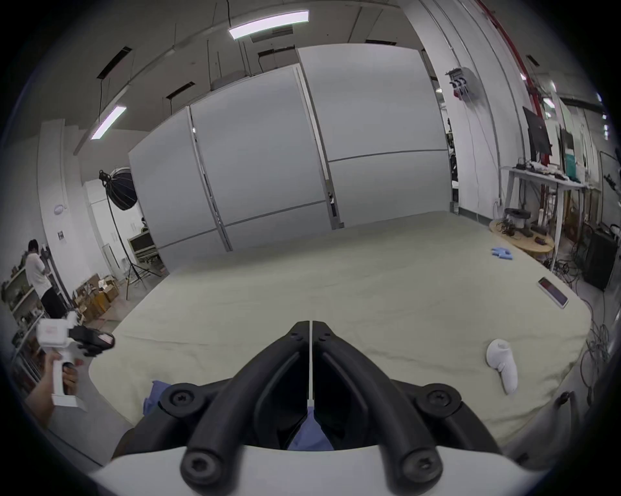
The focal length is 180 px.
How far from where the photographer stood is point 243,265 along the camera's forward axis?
942 mm

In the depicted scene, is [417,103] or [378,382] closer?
[378,382]

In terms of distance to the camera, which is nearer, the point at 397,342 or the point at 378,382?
the point at 378,382

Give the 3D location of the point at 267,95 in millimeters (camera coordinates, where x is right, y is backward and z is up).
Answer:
(-338, -1108, 1217)

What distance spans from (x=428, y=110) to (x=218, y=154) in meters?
1.88

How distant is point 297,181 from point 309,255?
0.78 metres

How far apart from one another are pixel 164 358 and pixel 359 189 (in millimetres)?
1569

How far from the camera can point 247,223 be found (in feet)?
5.02

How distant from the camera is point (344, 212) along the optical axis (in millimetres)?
1477

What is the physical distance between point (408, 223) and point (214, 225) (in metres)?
1.54

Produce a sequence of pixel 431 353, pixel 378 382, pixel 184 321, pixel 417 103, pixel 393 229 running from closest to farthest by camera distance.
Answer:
pixel 378 382, pixel 431 353, pixel 184 321, pixel 393 229, pixel 417 103

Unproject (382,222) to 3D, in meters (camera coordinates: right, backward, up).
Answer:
(0.445, -1.076, 0.164)

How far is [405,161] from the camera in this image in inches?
51.48

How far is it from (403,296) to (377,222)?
69.1 centimetres

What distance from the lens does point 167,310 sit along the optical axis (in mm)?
652

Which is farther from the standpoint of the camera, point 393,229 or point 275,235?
point 275,235

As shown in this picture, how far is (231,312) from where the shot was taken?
23.06 inches

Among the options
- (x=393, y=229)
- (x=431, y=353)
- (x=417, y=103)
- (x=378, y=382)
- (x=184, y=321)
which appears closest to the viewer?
(x=378, y=382)

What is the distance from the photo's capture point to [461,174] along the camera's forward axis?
174.0cm

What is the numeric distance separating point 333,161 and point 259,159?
585 mm

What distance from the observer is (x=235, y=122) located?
1.19m

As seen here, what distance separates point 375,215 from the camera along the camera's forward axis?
1489 mm

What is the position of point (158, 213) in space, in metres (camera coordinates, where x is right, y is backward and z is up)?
(-1.579, -1.462, 0.366)
